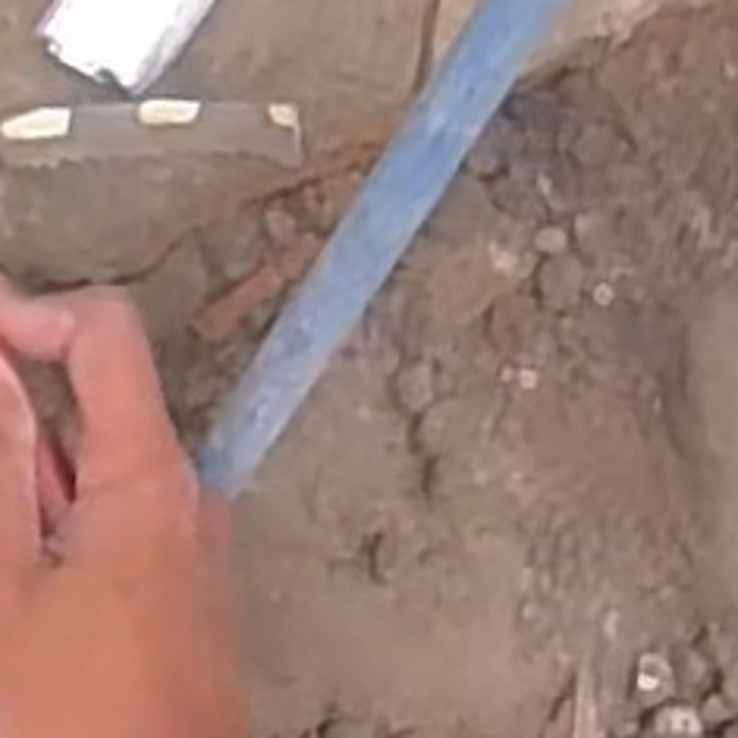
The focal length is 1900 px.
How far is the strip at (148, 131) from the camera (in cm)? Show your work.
Edge pixels: (0, 131), (301, 131)
True size ≈ 8.1 cm
Size in pixels = 301 - 0 = 301 px
Depth = focal length * true size / size in pixels = 1900 * 8.1 / 301 = 51.1 cm
